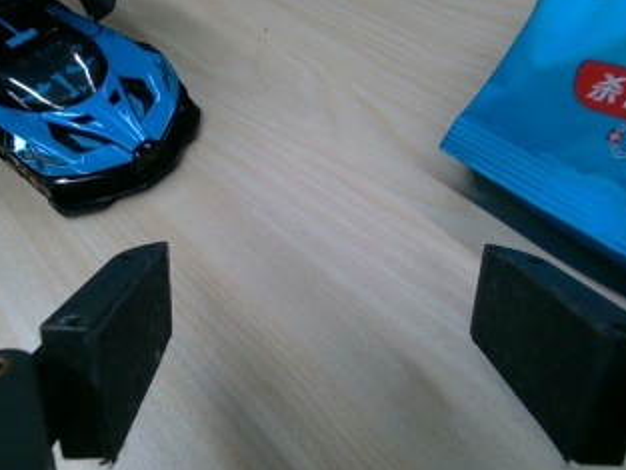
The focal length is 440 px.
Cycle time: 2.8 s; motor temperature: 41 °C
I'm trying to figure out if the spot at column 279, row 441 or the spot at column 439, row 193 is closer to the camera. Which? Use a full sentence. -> Looking at the spot at column 279, row 441 and the spot at column 439, row 193, what sits nearer the lens is the spot at column 279, row 441.
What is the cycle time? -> The cycle time is 2.8 seconds.
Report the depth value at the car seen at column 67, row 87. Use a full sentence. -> The distance from the camera to the car seen at column 67, row 87 is 146 millimeters.
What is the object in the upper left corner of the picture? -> It is a blue and black toy sports car.
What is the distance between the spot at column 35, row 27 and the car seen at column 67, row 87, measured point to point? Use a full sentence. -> A straight line from the spot at column 35, row 27 to the car seen at column 67, row 87 would be 33 millimeters long.
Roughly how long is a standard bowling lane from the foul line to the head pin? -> About 18 metres (60 feet)
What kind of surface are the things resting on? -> A light wood-grain tabletop
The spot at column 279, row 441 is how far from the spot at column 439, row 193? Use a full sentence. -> The distance of the spot at column 439, row 193 from the spot at column 279, row 441 is about 96 millimeters.
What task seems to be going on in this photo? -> A gripper with its jaws open seems to be getting ready to pick something up.
